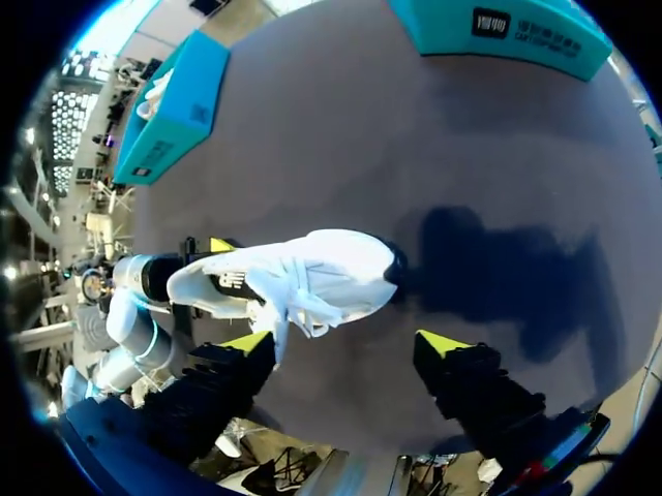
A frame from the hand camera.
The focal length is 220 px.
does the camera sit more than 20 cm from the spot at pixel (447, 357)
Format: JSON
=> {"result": false}
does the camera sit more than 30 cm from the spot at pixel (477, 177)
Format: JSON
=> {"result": false}
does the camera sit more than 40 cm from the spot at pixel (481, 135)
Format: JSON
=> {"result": false}
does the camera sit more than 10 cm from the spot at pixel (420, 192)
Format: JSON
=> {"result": true}
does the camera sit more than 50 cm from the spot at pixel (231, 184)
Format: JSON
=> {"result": false}
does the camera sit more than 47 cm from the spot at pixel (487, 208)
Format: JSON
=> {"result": false}
